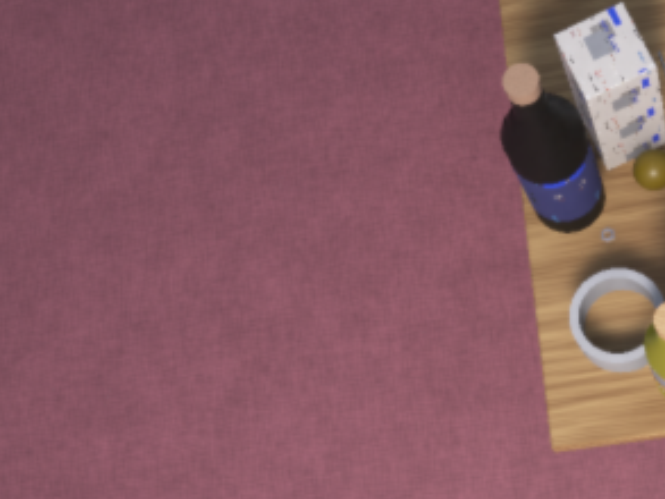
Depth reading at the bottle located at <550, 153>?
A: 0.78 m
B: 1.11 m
B
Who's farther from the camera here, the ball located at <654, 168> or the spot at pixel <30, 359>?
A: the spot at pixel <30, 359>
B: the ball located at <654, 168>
A
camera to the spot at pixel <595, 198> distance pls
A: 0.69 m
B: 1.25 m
B
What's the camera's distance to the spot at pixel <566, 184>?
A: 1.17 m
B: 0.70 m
A
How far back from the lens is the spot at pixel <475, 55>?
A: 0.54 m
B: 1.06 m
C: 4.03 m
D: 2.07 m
D
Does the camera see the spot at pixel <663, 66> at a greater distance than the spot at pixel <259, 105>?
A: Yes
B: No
B
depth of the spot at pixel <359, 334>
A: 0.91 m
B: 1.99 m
B
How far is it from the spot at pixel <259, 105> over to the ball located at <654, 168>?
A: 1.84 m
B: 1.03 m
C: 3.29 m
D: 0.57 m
B
